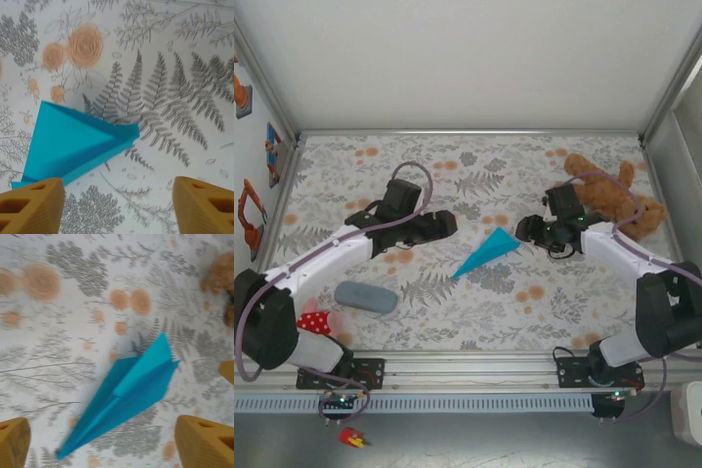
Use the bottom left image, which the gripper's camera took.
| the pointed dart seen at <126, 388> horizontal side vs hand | right |
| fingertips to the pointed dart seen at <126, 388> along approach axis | 12.5 cm |
